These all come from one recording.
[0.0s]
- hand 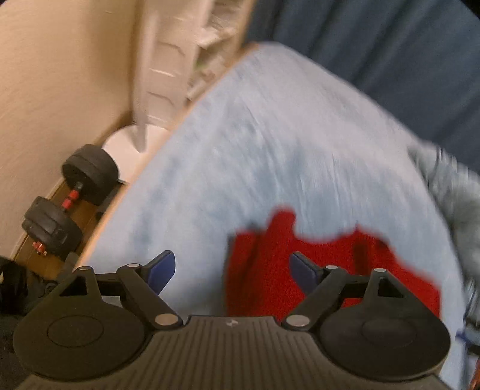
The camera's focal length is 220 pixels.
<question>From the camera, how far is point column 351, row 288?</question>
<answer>82 mm.</answer>
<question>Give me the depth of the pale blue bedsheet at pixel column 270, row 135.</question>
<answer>424 mm.</answer>
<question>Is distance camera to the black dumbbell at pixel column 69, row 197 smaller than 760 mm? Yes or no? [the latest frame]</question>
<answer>Yes.</answer>
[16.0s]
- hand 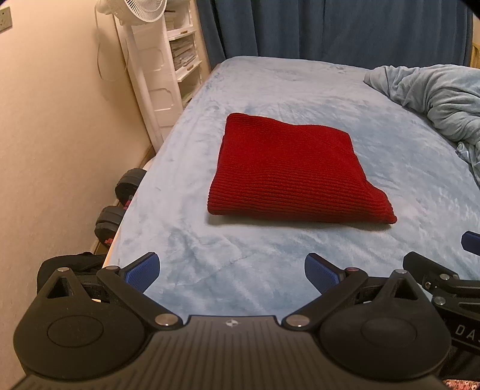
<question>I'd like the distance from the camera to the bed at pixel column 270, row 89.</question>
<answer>810 mm.</answer>
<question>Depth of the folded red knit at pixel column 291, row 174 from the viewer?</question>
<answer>339 mm.</answer>
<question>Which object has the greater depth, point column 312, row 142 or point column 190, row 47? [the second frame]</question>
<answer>Point column 190, row 47.</answer>
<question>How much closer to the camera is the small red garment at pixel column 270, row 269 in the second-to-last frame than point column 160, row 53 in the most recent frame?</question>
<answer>617 mm.</answer>
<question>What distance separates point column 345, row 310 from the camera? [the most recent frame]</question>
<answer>60 mm.</answer>
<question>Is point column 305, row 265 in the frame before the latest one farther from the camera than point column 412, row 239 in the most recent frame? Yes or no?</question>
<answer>No.</answer>
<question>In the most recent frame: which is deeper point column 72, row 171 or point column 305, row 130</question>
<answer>Point column 72, row 171.</answer>
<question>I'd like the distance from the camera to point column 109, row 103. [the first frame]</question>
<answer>708 mm.</answer>
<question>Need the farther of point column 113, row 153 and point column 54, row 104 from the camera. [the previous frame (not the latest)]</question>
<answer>Point column 113, row 153.</answer>
